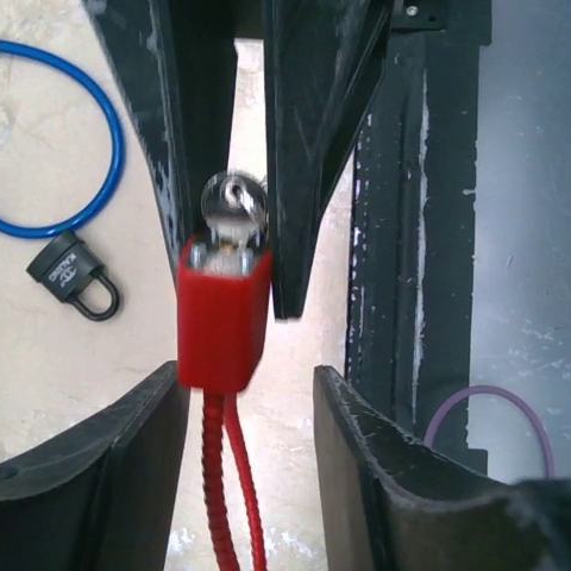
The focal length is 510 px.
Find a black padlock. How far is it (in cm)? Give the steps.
Position in the image: (67, 267)
Edge pixels: (44, 247), (116, 312)
Span in pixels = sqrt((116 - 44)^2 + (312 - 247)^2) = 97 px
True span: about 8.9 cm
Distance from the camera = focal length * true span / span in pixels = 510 * 8.9 / 97 = 46.8 cm
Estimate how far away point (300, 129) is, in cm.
10.2
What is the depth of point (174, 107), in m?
0.10
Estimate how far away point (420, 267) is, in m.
0.47
